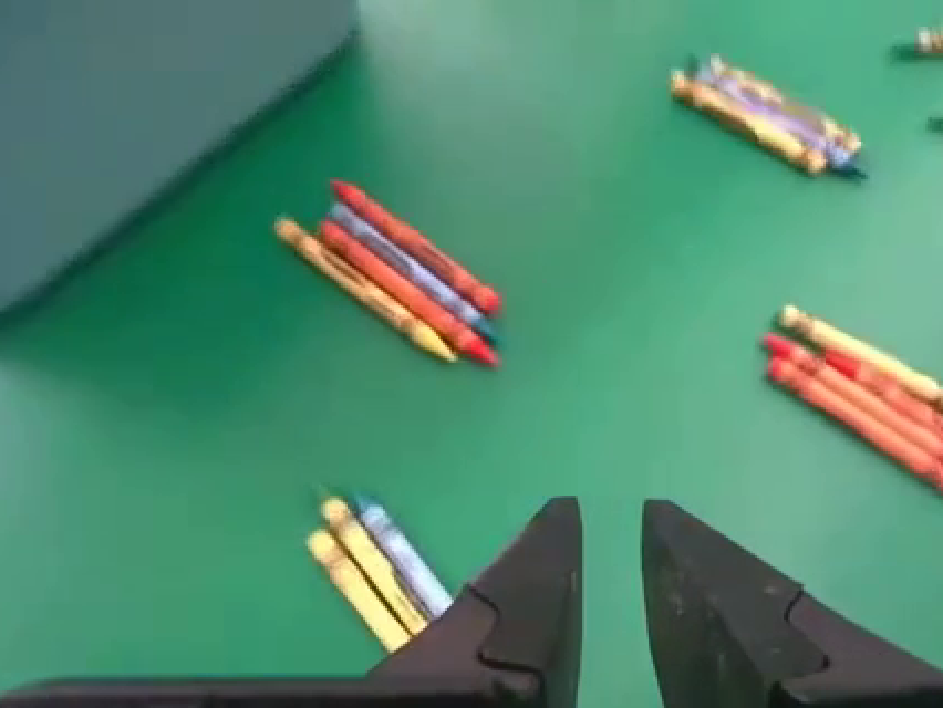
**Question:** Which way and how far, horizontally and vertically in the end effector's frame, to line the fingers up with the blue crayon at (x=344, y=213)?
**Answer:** Left 9.6 centimetres and up 2.9 centimetres.

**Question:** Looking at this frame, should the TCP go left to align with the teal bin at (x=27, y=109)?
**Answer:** Yes.

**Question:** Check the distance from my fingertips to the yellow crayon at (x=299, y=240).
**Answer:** 23.1 centimetres.

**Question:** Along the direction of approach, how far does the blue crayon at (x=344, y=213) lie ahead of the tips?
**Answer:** 21.1 centimetres.

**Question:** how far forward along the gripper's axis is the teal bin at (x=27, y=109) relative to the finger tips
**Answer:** 14.5 centimetres.

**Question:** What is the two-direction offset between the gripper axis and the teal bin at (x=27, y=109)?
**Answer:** Left 17.5 centimetres and up 6.7 centimetres.

